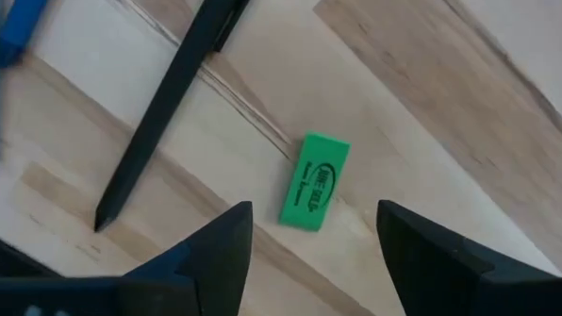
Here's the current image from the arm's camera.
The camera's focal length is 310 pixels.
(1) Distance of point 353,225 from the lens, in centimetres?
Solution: Point 353,225 sits about 14.7 centimetres away.
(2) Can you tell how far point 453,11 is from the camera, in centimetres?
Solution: Roughly 11.6 centimetres.
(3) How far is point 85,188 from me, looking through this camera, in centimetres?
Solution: I'd estimate 14.4 centimetres.
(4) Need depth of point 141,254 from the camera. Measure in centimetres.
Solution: Looks like 15.6 centimetres.
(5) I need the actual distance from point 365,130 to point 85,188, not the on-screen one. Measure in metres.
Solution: Straight line: 0.131 metres.
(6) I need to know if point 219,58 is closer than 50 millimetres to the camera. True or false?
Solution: False
